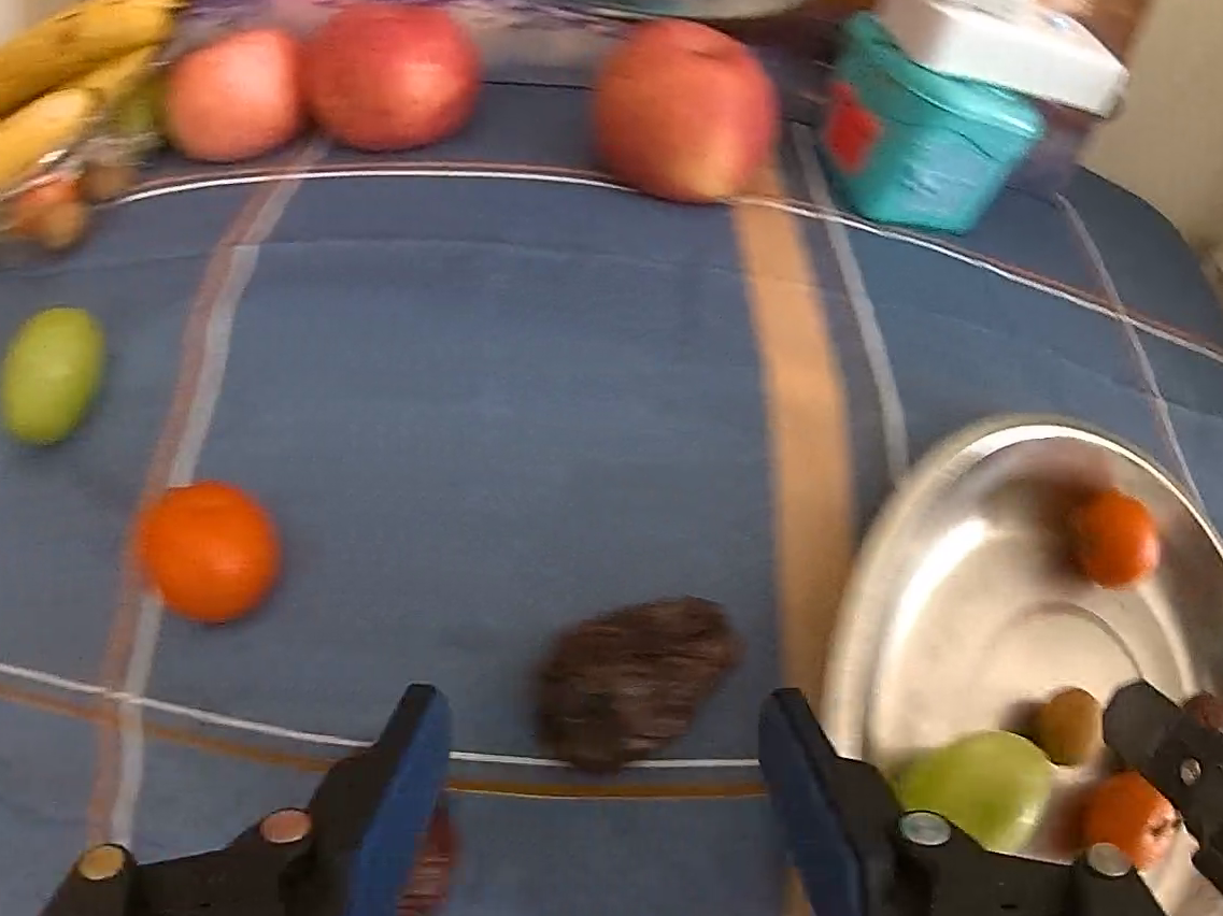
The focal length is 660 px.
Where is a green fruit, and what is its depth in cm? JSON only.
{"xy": [51, 370], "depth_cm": 16.3}
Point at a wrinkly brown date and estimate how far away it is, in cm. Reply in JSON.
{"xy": [625, 681], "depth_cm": 14.6}
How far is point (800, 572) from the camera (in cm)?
19.0
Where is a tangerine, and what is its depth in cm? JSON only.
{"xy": [207, 540], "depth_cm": 14.8}
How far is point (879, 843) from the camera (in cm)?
7.1
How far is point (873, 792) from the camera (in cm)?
8.0
